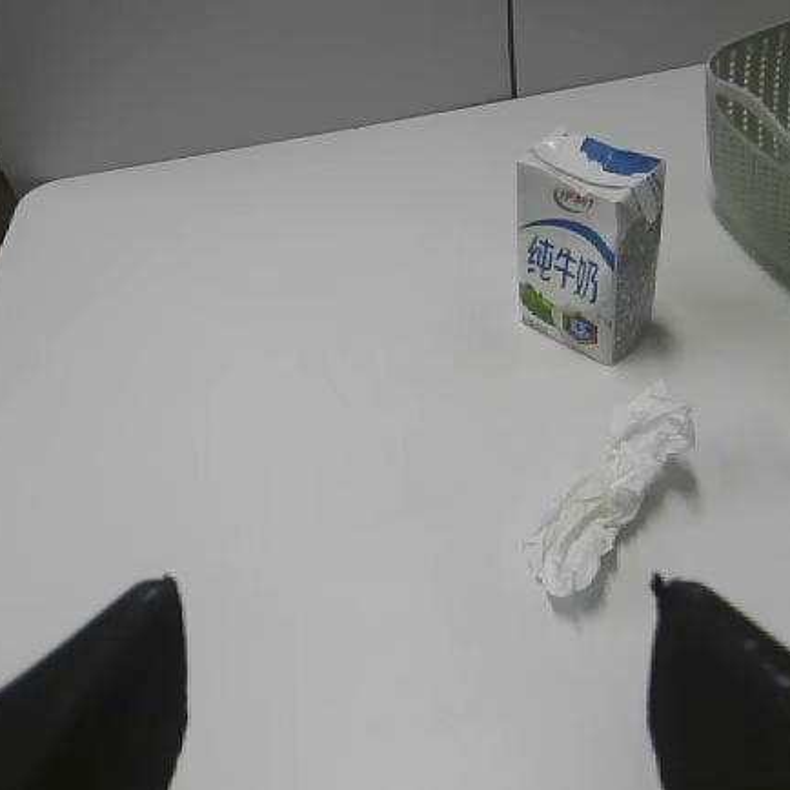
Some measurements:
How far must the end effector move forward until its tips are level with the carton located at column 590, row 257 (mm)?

323 mm

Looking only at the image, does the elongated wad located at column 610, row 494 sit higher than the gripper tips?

yes

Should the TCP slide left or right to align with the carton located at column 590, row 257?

right

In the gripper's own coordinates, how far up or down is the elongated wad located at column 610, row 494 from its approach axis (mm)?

down 102 mm

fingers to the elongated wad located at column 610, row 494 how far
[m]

0.283 m

